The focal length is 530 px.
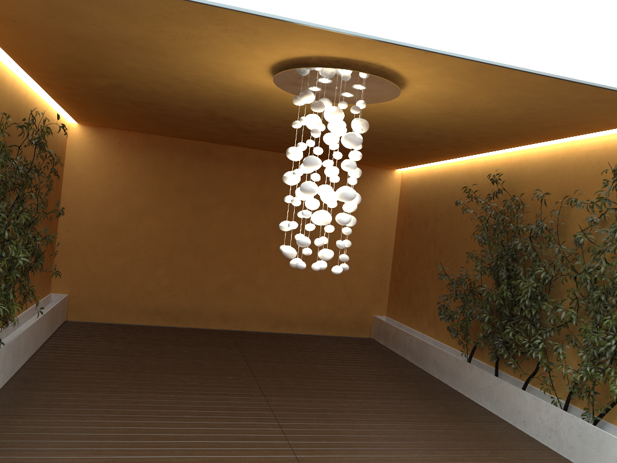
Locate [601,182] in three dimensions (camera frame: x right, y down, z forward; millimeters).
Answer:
(2779, -466, 5066)

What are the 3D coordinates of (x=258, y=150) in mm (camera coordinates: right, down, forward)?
(-821, -1338, 8822)

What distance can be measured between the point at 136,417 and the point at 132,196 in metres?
4.47

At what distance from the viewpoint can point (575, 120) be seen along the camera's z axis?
4.68 meters

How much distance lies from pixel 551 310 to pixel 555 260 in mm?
518

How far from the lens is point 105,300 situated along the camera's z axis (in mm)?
8293

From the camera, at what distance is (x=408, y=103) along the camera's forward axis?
4737 millimetres

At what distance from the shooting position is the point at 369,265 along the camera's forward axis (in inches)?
370

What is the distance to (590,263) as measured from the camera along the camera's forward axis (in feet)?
16.4

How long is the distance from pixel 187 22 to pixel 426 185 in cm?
585

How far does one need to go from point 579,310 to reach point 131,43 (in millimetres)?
4630

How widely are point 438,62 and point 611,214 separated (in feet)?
8.37

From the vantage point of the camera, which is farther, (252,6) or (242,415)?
(242,415)

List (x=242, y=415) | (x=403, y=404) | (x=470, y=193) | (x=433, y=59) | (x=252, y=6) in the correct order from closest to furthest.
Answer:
(x=252, y=6) < (x=433, y=59) < (x=242, y=415) < (x=403, y=404) < (x=470, y=193)

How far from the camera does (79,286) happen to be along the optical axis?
26.9ft

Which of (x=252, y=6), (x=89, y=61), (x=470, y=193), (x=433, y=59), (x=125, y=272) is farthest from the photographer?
(x=125, y=272)

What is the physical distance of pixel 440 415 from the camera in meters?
5.59

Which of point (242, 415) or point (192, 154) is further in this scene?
point (192, 154)

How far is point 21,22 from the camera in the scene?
3.66m

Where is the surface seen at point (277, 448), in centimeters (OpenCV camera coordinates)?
(-25, 175, 433)

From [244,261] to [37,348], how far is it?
11.1ft

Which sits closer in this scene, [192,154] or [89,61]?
[89,61]

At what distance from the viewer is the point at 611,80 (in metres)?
3.69
